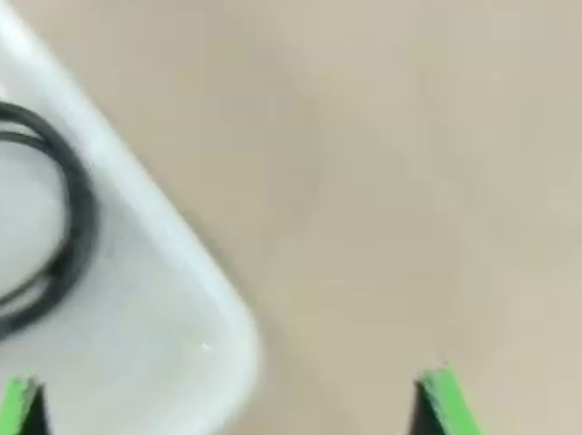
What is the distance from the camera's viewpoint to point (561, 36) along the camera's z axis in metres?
0.43

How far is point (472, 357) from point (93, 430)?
0.775 feet

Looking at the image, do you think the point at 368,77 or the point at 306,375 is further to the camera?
the point at 368,77

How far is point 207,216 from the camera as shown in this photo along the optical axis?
39.4 cm

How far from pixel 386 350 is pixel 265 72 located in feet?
0.63

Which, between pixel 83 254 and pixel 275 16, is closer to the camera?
pixel 83 254

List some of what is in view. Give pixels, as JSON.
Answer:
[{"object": "clear bin", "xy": [200, 337]}]

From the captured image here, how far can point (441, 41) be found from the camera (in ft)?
1.39

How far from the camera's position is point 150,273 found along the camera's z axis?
38.3cm

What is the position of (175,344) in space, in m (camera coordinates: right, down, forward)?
(-0.068, 0.076, 0.376)

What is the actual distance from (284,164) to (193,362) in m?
0.13

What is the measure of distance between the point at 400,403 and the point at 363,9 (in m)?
0.26

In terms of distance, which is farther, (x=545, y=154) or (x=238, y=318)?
(x=545, y=154)

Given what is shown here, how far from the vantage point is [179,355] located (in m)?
0.38

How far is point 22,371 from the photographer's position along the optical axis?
368 mm

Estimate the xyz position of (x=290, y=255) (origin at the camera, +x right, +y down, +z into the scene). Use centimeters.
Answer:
(0.0, 2.3, 39.2)

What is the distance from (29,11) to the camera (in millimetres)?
415

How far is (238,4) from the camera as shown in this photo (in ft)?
1.38
